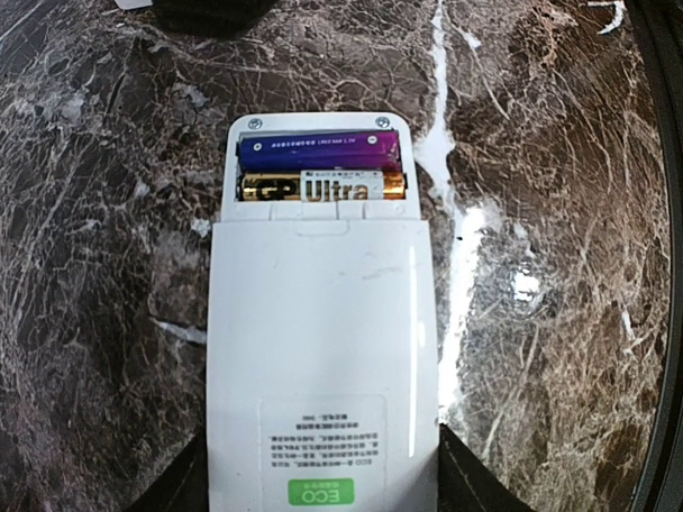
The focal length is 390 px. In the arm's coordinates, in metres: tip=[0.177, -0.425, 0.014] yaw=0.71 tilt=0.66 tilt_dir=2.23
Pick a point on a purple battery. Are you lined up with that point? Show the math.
Purple battery: pixel (352, 149)
Spot straight below the gripper: (323, 448)
Gap right in the image ≈ 0.009 m
Gap up in the image ≈ 0.078 m
Image right, in the arm's axes = (cos(yaw), sin(yaw)) = (cos(0.71), sin(0.71)) = (0.758, 0.652)
Image up, in the arm's axes = (-sin(yaw), cos(yaw)) = (-0.652, 0.758)
Move = gap right * image right + gap up * image up = 0.009 * (0.758, 0.652) + 0.078 * (-0.652, 0.758) = (-0.044, 0.065) m
New position = tip + move = (0.177, -0.425) + (-0.044, 0.065) = (0.133, -0.360) m
Distance to move = sqrt((-0.044)^2 + 0.065^2) = 0.078 m
Lined up (within 0.02 m)? 0.078 >= 0.02, so no
